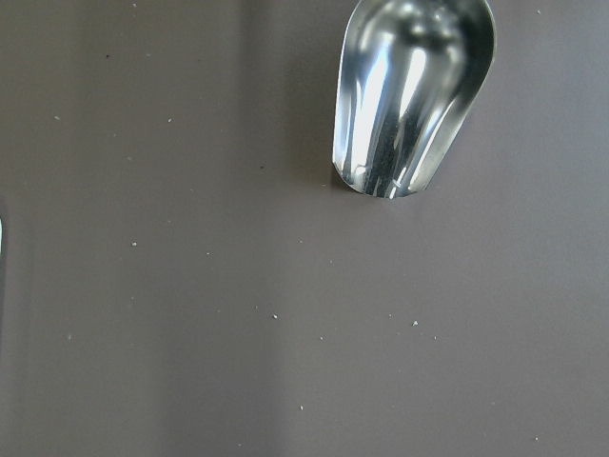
Prompt: distance camera the point at [370, 135]
A) 144 mm
B) 304 mm
Response: B)

Prompt: So how far away from us is the point at [7, 425] in this picture?
A) 328 mm
B) 210 mm
C) 514 mm
D) 803 mm
Response: A)

Prompt: At what distance from the camera does the point at [128, 181] appear?
A) 533 mm
B) 328 mm
C) 1406 mm
D) 866 mm
Response: B)

Prompt: Tell me the distance from the viewpoint to the point at [398, 95].
A) 301 mm
B) 145 mm
Response: A)

Prompt: What's the range from the camera to the point at [560, 170]?
A) 191 mm
B) 319 mm
Response: B)

Prompt: the depth at the point at [337, 110]?
A) 296 mm
B) 38 mm
C) 150 mm
D) 76 mm
Response: A)

Prompt: Could you work out the distance between the point at [337, 110] and the point at [128, 181]?
A) 163 mm
B) 341 mm
Response: A)

